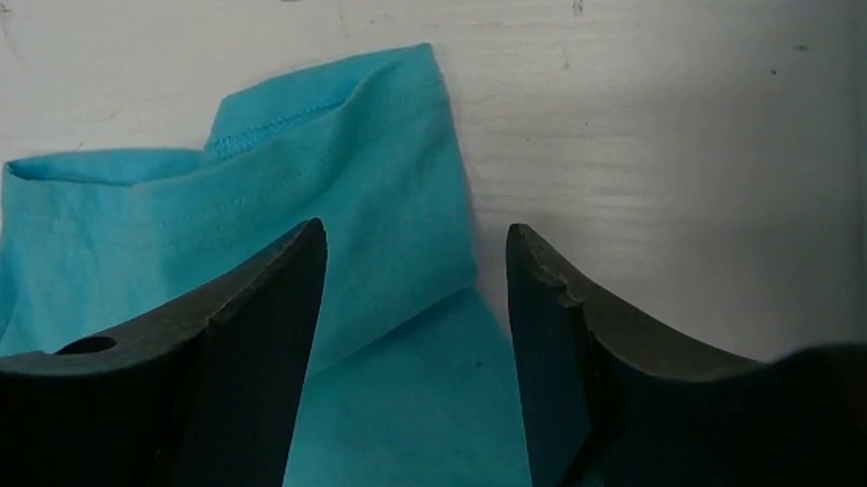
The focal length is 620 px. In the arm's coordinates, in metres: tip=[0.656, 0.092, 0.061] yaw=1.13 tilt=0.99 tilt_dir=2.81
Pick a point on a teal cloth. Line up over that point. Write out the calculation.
Teal cloth: at (409, 443)
Where the gripper would land: (433, 237)
Error right in the picture ≈ -0.007 m
Error up in the picture ≈ -0.060 m
Picture right, in the arm's axes = (cos(yaw), sin(yaw)) = (cos(1.13), sin(1.13)) = (0.427, 0.904)
Picture up, in the arm's axes = (-sin(yaw), cos(yaw)) = (-0.904, 0.427)
Move = error right × picture right + error up × picture up = -0.007 × (0.427, 0.904) + (-0.060) × (-0.904, 0.427) = (0.051, -0.032) m
Goal = tip + move = (0.656, 0.092) + (0.051, -0.032) = (0.707, 0.060) m
Distance to move = √(0.051² + (-0.032)²) = 0.060 m
Lined up before the move (within 0.02 m)? 0.060 ≥ 0.02, so no
